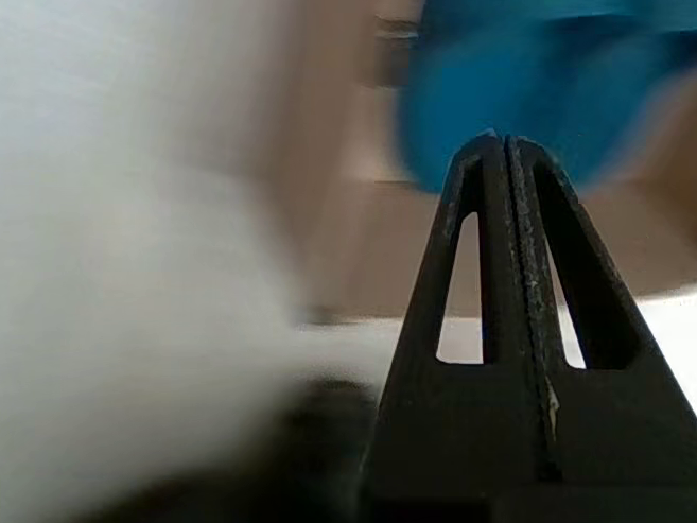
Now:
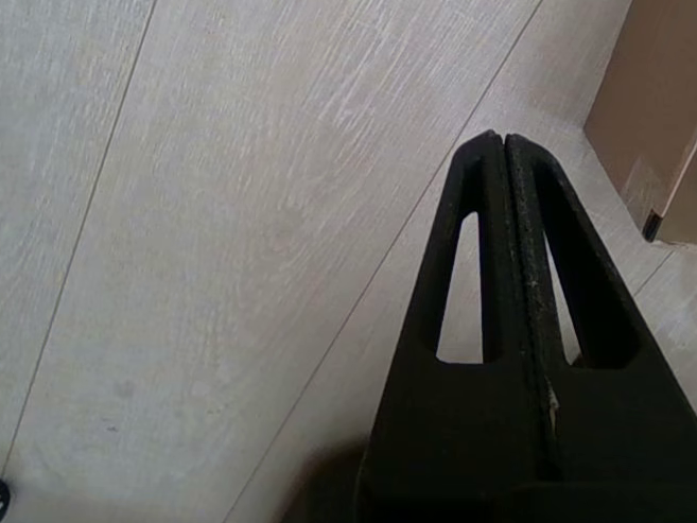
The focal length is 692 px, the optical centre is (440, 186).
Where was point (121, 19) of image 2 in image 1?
out of view
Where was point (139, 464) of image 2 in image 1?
out of view
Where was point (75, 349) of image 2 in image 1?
out of view
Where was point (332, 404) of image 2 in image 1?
out of view
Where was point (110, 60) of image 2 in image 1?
out of view
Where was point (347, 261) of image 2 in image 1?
out of view
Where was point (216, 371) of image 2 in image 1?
out of view
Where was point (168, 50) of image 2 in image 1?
out of view
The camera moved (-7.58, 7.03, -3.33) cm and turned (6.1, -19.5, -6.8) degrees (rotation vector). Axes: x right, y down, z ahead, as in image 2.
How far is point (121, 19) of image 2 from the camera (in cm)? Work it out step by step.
Same point in image 1: out of view, so can't triangulate
Depth by eye ≈ 38.9 cm
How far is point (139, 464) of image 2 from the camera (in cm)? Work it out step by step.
Same point in image 1: out of view, so can't triangulate
Depth by eye ≈ 60.8 cm
